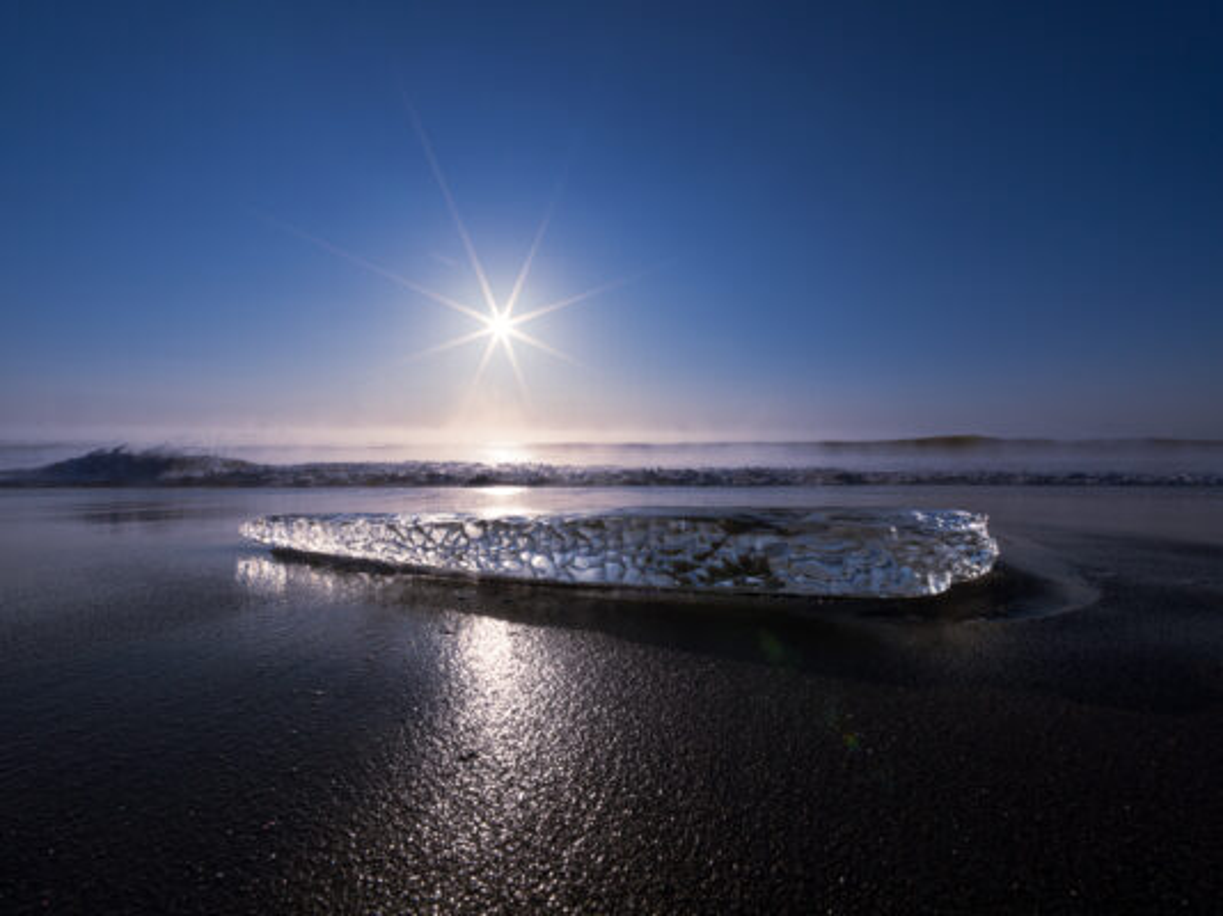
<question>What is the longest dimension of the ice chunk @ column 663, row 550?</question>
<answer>around 700mm</answer>
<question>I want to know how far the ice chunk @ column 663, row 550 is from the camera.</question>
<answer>around 581mm</answer>
